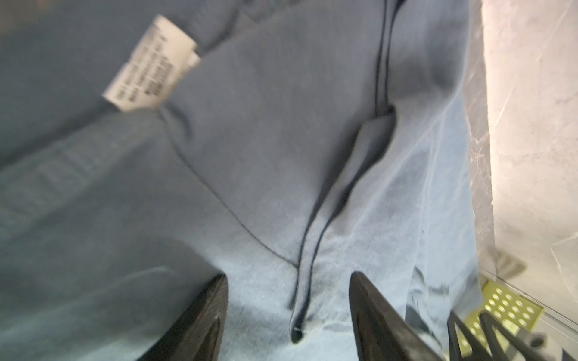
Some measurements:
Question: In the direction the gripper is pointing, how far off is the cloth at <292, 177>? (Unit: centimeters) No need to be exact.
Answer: ~2 cm

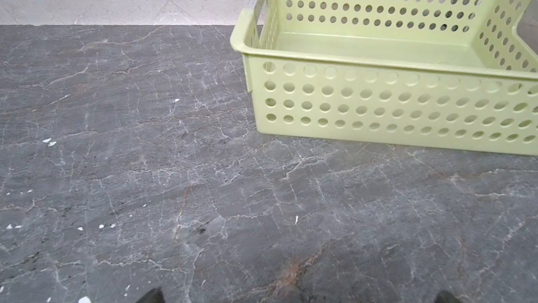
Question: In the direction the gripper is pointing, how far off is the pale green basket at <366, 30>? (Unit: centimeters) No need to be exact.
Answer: ~33 cm

